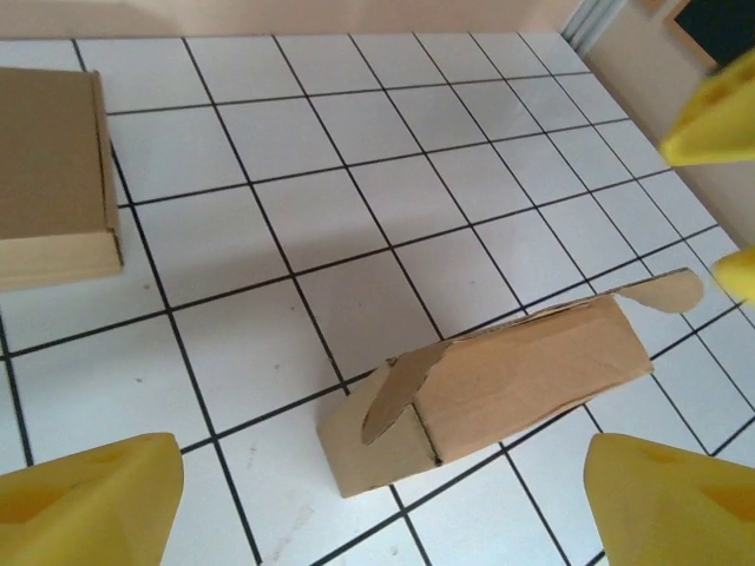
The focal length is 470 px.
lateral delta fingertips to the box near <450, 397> right 31 mm
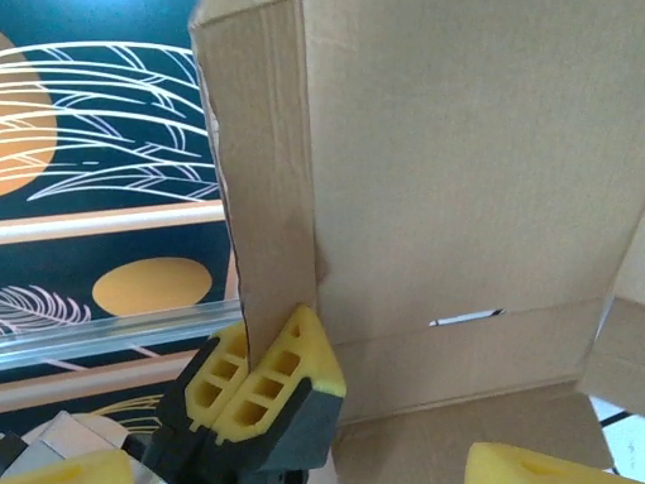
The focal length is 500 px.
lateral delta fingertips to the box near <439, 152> right 56 mm
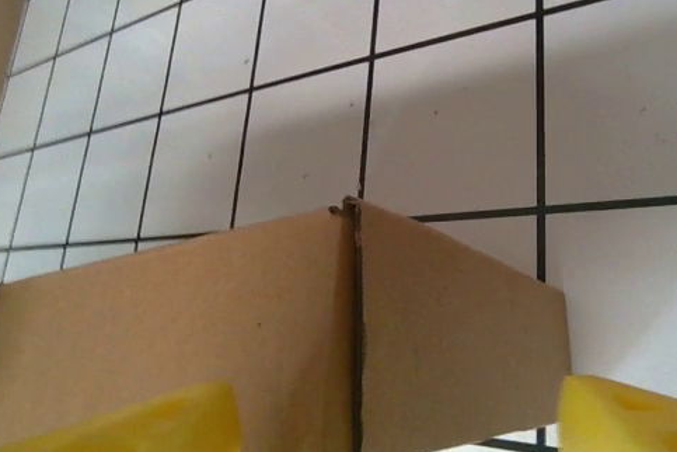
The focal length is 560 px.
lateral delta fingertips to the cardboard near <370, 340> left 4 mm
